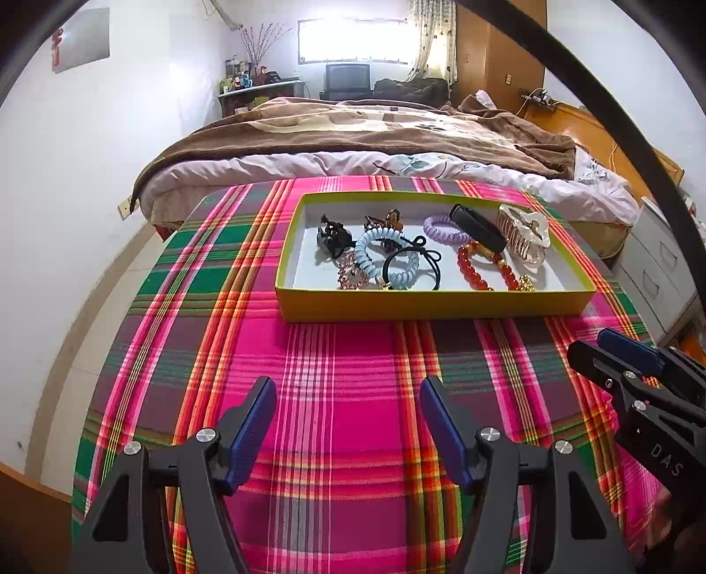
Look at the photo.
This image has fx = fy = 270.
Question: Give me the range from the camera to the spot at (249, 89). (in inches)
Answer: Estimated at 67.1 in.

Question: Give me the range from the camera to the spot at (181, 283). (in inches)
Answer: Estimated at 8.9 in.

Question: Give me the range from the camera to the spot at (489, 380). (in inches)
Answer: Estimated at 6.3 in.

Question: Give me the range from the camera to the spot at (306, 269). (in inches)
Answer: Estimated at 9.1 in.

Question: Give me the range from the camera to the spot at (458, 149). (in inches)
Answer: Estimated at 28.6 in.

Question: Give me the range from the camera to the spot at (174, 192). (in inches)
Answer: Estimated at 23.0 in.

